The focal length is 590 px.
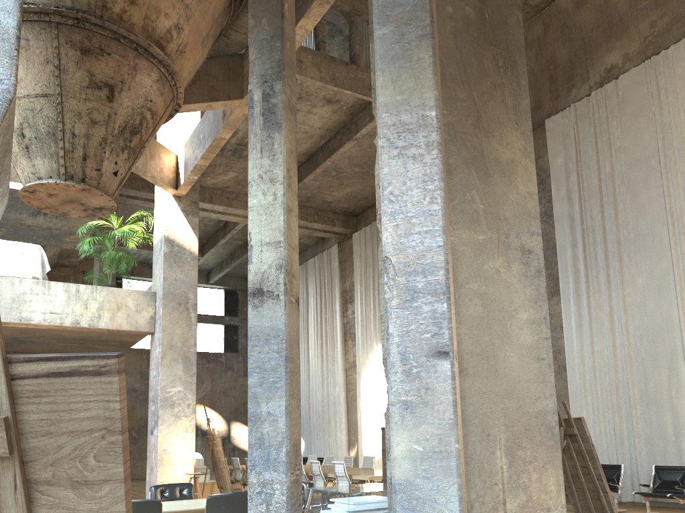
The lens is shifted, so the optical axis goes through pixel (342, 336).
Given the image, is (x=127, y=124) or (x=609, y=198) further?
(x=609, y=198)

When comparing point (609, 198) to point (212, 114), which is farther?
point (609, 198)

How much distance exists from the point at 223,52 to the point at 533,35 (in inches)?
399

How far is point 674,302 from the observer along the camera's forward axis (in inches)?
429

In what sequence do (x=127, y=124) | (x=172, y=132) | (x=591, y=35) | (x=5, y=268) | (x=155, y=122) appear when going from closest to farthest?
(x=127, y=124)
(x=155, y=122)
(x=5, y=268)
(x=172, y=132)
(x=591, y=35)

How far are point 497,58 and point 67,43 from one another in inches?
137

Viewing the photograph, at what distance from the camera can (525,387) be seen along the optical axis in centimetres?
411

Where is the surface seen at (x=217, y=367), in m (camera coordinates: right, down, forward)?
(-5.85, 1.49, 27.57)

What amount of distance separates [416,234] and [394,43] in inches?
42.8

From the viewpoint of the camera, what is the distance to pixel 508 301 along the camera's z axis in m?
4.17

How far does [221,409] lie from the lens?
27306 mm

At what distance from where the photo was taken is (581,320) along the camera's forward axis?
12638 millimetres

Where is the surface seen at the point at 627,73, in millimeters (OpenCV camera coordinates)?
(5831, -5378, 12016)

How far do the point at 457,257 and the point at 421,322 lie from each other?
1274 millimetres

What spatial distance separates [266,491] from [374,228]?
16.4 metres

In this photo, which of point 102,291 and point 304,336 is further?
point 304,336

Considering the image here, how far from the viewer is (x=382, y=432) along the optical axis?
243 inches

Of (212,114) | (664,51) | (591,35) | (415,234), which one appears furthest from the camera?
(591,35)

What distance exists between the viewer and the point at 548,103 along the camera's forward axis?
14.0 meters

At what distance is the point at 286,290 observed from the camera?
4.52 metres

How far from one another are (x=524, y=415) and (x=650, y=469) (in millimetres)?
8581

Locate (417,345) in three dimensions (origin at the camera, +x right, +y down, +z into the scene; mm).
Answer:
(363, 48, 2858)

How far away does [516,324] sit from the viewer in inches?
164
